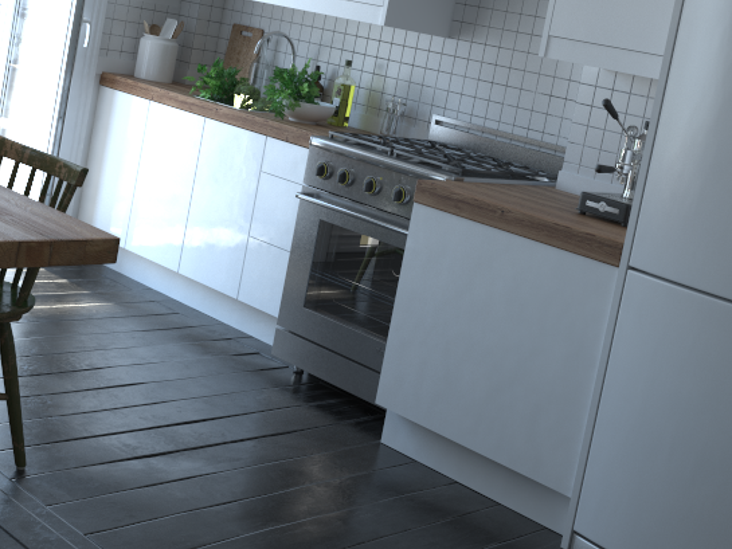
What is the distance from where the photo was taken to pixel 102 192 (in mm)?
5496

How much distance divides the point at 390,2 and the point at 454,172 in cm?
79

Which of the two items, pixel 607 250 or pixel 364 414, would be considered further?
pixel 364 414

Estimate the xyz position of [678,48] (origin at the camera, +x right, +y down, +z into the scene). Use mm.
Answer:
(831, -596, 3050)

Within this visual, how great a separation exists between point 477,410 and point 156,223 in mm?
2151

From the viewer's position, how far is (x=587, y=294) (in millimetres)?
3288

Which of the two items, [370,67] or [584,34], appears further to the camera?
[370,67]

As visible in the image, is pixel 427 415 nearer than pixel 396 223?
Yes

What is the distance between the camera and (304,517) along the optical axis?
329 centimetres

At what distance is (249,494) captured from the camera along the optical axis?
337 centimetres

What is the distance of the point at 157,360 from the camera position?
4380 mm

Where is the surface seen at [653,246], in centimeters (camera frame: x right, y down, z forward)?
(77, -7, 312)

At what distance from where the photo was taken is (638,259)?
3.16 m

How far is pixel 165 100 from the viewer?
5154 mm

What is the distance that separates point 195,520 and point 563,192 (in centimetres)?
173

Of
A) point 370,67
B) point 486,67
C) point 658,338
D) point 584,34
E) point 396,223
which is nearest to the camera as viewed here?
point 658,338

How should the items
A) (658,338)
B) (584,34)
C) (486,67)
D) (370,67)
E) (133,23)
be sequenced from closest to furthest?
(658,338)
(584,34)
(486,67)
(370,67)
(133,23)

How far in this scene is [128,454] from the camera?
11.5 feet

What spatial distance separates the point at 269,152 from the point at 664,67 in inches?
78.8

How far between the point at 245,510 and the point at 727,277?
141cm

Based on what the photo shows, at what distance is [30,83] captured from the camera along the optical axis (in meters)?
15.7

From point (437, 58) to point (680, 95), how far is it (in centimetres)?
183

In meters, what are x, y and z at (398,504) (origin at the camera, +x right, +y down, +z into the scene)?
(0.10, 0.65, 3.47)
